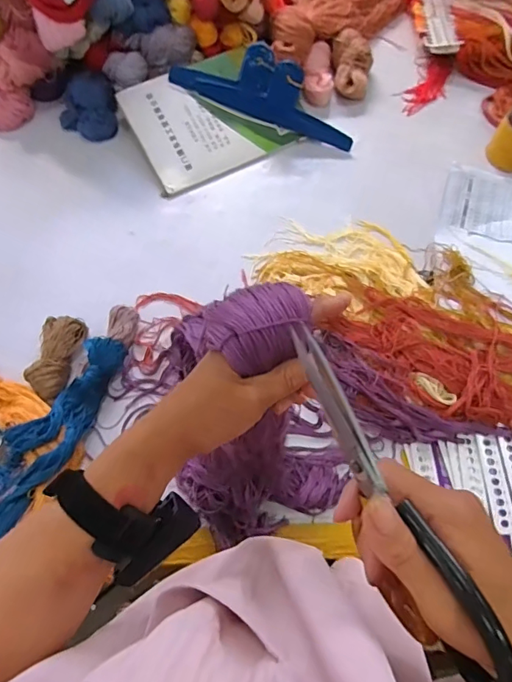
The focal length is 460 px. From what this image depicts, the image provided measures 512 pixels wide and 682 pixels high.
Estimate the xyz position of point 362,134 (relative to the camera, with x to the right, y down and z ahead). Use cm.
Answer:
(20.4, -39.3, 88.3)

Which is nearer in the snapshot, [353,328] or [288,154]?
[353,328]

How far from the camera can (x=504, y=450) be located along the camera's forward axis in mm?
659

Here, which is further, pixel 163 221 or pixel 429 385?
pixel 163 221

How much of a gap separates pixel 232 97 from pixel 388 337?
1.751ft

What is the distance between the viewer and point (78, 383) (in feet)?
2.18

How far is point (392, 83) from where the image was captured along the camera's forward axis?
3.125 ft

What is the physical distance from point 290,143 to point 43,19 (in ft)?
1.52

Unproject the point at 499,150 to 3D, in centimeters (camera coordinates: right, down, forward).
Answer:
(45.3, -35.4, 86.2)

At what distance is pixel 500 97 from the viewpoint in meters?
0.94

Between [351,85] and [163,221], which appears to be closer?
[163,221]

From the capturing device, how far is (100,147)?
0.87 metres

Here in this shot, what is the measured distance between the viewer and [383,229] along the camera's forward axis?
0.81 metres

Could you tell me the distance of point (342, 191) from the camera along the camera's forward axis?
851 mm

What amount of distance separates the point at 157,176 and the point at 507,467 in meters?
0.73

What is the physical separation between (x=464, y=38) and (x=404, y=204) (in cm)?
42.9

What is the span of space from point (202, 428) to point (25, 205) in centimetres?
67.8

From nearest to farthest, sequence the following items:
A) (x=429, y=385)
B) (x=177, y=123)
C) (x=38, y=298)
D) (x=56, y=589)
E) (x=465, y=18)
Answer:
(x=56, y=589) < (x=429, y=385) < (x=38, y=298) < (x=177, y=123) < (x=465, y=18)

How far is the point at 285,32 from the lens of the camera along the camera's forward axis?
2.847 ft

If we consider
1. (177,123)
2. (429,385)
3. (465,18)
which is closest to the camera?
(429,385)

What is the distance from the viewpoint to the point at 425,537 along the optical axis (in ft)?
0.78

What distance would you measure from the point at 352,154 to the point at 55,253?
56.1 centimetres

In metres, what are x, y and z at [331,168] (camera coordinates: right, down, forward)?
(0.141, -0.321, 0.864)
